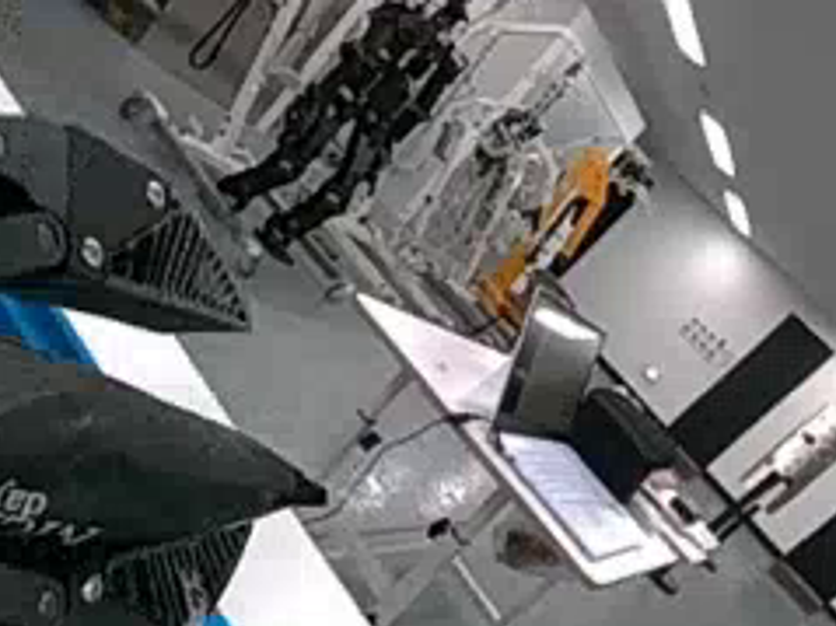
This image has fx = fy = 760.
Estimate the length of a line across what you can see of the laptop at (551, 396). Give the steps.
Real size ≈ 37.6 cm
Opposite edges: (533, 300), (581, 547)
Size in the image = √((581 - 533)² + (547 - 300)²) = 252 px
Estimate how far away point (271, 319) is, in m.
2.919
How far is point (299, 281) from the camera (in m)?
3.491
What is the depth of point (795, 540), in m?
8.833
